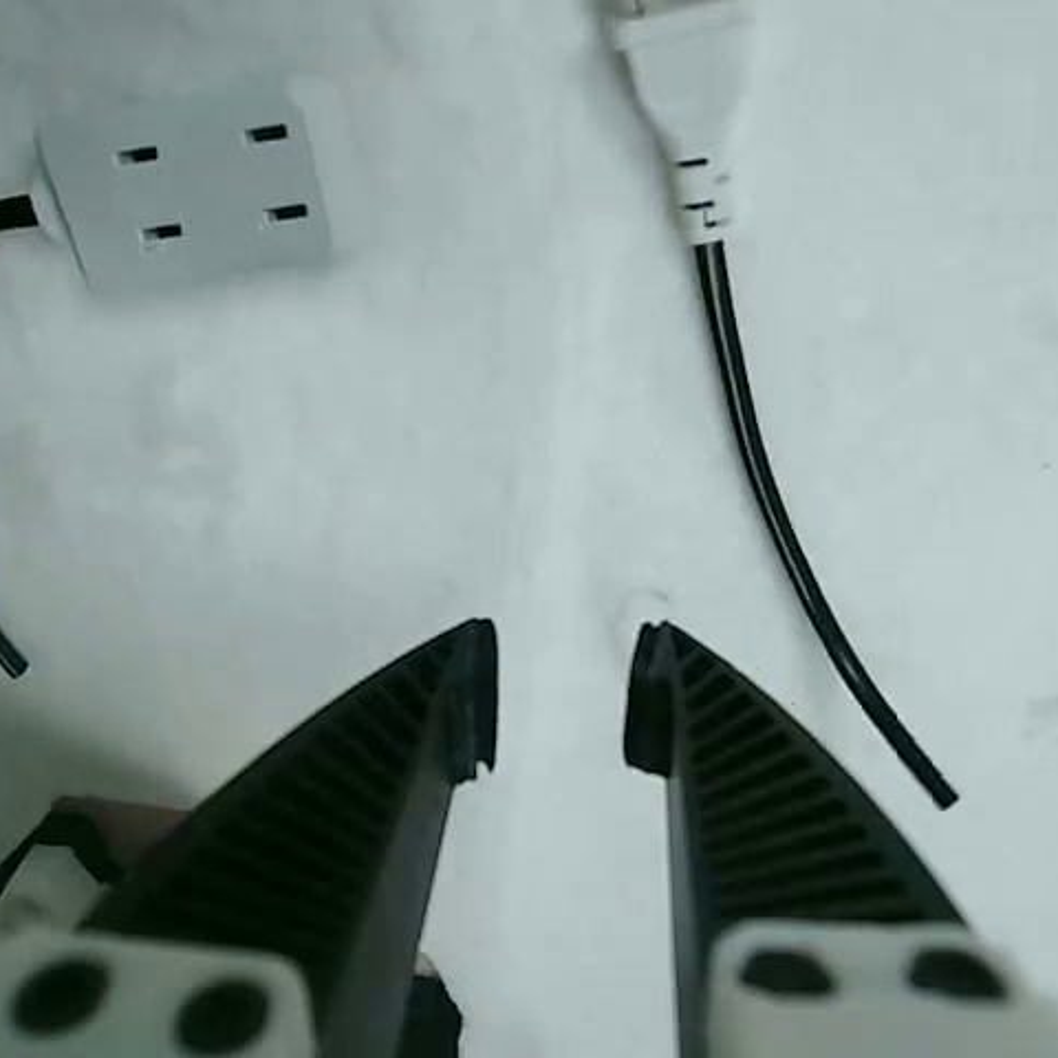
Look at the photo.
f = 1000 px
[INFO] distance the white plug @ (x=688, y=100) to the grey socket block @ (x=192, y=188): 82 millimeters
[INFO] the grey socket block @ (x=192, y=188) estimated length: 43 millimeters
